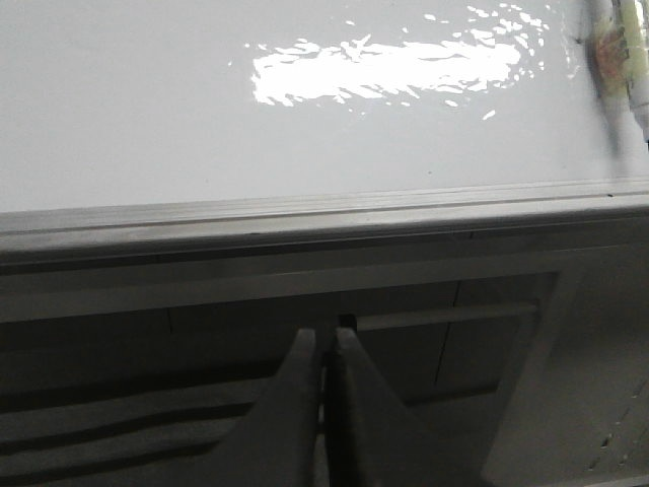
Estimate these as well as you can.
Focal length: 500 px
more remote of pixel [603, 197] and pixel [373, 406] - Pixel [603, 197].
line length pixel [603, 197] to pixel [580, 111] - 2 in.
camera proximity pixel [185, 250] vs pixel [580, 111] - Pixel [185, 250].
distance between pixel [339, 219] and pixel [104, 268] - 4 in.
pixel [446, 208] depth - 10 in.
